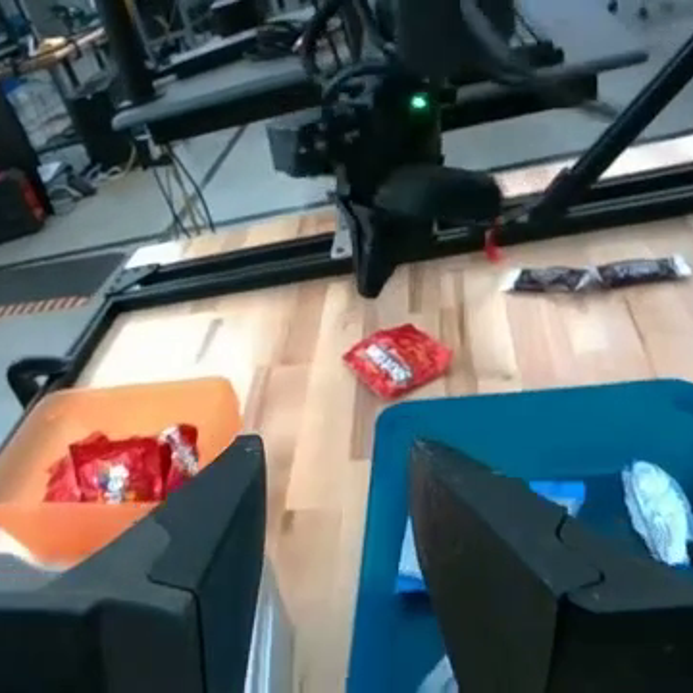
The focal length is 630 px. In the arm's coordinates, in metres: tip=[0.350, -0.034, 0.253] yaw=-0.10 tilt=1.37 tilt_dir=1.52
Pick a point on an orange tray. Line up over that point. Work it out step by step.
Orange tray: pixel (64, 530)
Where the gripper would land: below the image
Gap right in the image ≈ -0.222 m
Gap up in the image ≈ 0.217 m
Image right, in the arm's axes = (cos(yaw), sin(yaw)) = (cos(-0.10), sin(-0.10)) = (0.995, -0.100)
Image up, in the arm's axes = (-sin(yaw), cos(yaw)) = (0.100, 0.995)
Move = gap right · image right + gap up · image up = -0.222 · (0.995, -0.100) + 0.217 · (0.100, 0.995) = (-0.199, 0.238) m
Target = tip + move = (0.350, -0.034) + (-0.199, 0.238) = (0.151, 0.204) m
Length of the move = √((-0.199)² + 0.238²) = 0.310 m
Lined up to begin with (within 0.02 m)? 0.310 ≥ 0.02, so no
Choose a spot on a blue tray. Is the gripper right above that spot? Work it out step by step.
Blue tray: pixel (572, 432)
Where the gripper would land: below the image
Gap right in the image ≈ 0.119 m
Gap up in the image ≈ 0.215 m
Image right, in the arm's axes = (cos(yaw), sin(yaw)) = (cos(-0.10), sin(-0.10)) = (0.995, -0.100)
Image up, in the arm's axes = (-sin(yaw), cos(yaw)) = (0.100, 0.995)
Move = gap right · image right + gap up · image up = 0.119 · (0.995, -0.100) + 0.215 · (0.100, 0.995) = (0.140, 0.202) m
Target = tip + move = (0.350, -0.034) + (0.140, 0.202) = (0.490, 0.168) m
Length of the move = √(0.140² + 0.202²) = 0.246 m
Lined up (within 0.02 m)? 0.246 ≥ 0.02, so no
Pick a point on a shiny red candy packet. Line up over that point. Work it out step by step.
Shiny red candy packet: pixel (397, 359)
Where the gripper would land: below the image
Gap right in the image ≈ 0.031 m
Gap up in the image ≈ 0.367 m
Image right, in the arm's axes = (cos(yaw), sin(yaw)) = (cos(-0.10), sin(-0.10)) = (0.995, -0.100)
Image up, in the arm's axes = (-sin(yaw), cos(yaw)) = (0.100, 0.995)
Move = gap right · image right + gap up · image up = 0.031 · (0.995, -0.100) + 0.367 · (0.100, 0.995) = (0.068, 0.362) m
Target = tip + move = (0.350, -0.034) + (0.068, 0.362) = (0.418, 0.328) m
Length of the move = √(0.068² + 0.362²) = 0.368 m
Lined up to begin with (within 0.02 m)? 0.368 ≥ 0.02, so no
